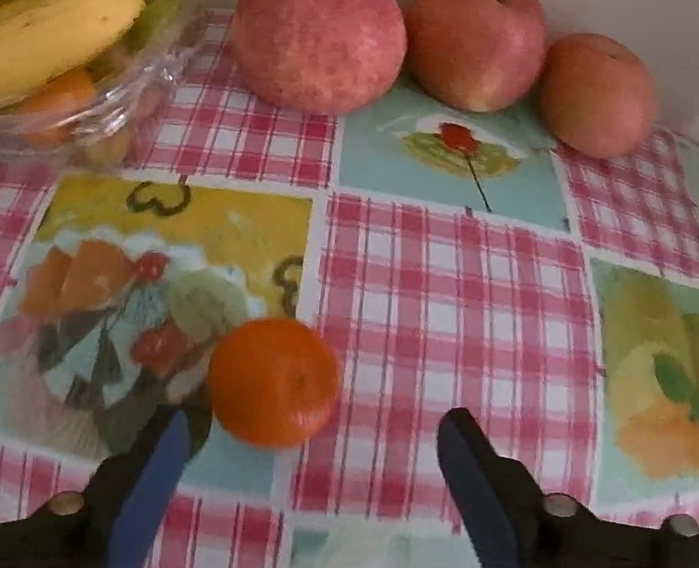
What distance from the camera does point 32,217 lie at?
161 millimetres

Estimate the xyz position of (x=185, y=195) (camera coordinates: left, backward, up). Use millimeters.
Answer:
(67, -178, 37)

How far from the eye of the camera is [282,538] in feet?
0.446

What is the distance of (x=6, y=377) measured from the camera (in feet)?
0.440

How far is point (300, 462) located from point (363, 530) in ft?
0.108

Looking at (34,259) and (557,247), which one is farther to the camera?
(557,247)

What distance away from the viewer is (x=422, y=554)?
0.465 feet

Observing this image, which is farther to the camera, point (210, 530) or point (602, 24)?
point (602, 24)

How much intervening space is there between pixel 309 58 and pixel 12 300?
0.153m

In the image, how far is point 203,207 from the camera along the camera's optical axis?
0.177 metres

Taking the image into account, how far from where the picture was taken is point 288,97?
0.610 feet

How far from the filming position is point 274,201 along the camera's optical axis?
0.602 feet

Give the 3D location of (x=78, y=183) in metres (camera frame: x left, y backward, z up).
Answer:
(0.116, -0.171, 0.044)

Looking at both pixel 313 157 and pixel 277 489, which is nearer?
pixel 277 489

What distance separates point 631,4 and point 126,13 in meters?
0.269

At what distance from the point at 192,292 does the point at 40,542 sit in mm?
113

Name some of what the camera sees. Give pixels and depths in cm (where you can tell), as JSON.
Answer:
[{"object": "orange", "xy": [275, 381], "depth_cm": 12.2}, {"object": "clear tray", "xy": [121, 115]}]

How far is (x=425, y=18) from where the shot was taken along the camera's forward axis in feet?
0.627
